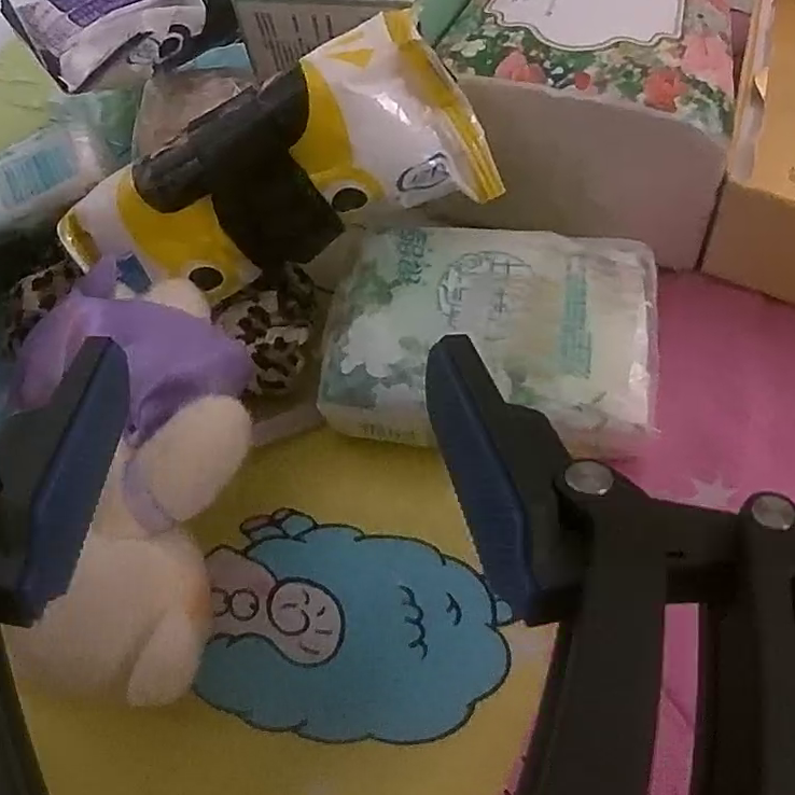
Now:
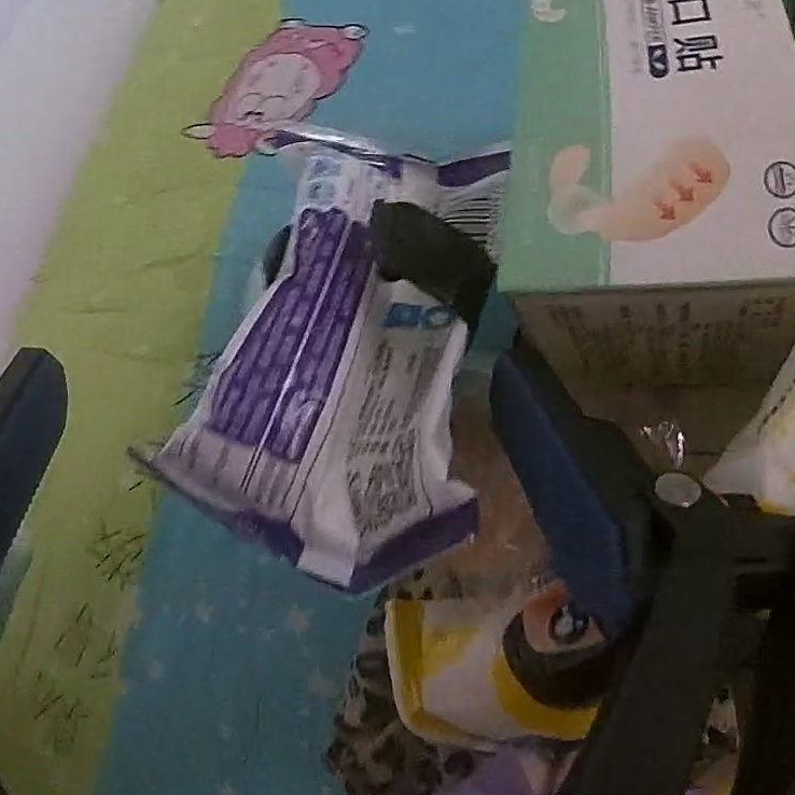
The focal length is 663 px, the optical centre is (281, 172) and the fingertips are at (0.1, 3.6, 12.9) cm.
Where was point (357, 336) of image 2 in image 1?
[148, 3]
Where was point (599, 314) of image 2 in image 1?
[282, 24]
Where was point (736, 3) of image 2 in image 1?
out of view
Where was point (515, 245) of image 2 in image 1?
out of view
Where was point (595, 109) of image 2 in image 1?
out of view
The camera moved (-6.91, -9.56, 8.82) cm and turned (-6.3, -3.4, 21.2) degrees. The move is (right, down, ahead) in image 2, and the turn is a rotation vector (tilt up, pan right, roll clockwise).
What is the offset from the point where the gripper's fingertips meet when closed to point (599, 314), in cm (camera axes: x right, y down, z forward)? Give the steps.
In image 1: (282, 24)
Lens distortion: noticeable, but triangulation still works here
With the camera's turn undone = (282, 24) rotated by (6.3, 3.4, -21.2) degrees = (252, -50)
Shift in y = -50 - 314 = -364 px
Pixels from centre = -50 - 172 = -222 px
Depth = (focal length × move down - pixels from centre × move ahead) / shift = (663 × (-9.56) - (-222) × 8.82) / (-364) = (-6338.28 - (-1958.04)) / (-364) = -4380.24 / (-364) = 12.0 cm
Right of the camera ≈ 6.4 cm
Down from the camera ≈ 2.9 cm
From the fingertips = (right, down, depth) - fingertips = (6.4, 2.9, 12.0) - (0.1, 3.6, 12.9) = (6.3, -0.7, -0.9) cm
Between the fingers? no
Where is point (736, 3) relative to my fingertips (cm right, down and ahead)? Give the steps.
In image 1: out of view, so can't triangulate
Depth by eye ≈ 11.4 cm
Right of the camera ≈ 9.8 cm
Down from the camera ≈ -3.6 cm
From the fingertips = (right, down, depth) - fingertips = (9.8, -3.6, 11.4) - (0.1, 3.6, 12.9) = (9.7, -7.2, -1.5) cm
Between the fingers? no
